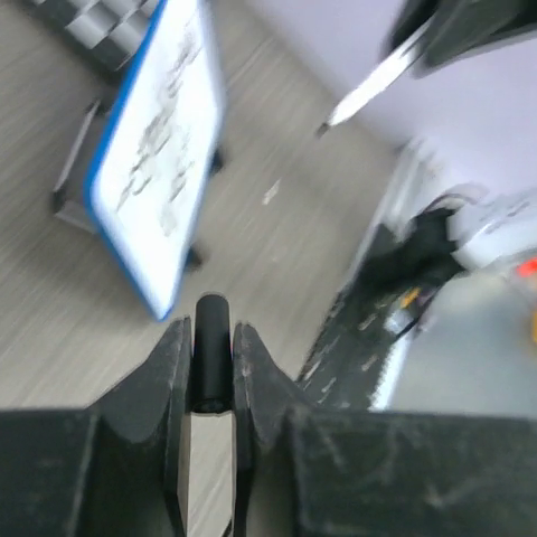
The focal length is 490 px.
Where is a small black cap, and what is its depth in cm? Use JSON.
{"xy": [210, 341], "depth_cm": 13.3}
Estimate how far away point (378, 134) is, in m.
0.834
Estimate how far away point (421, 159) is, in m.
0.862
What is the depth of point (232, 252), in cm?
58.5
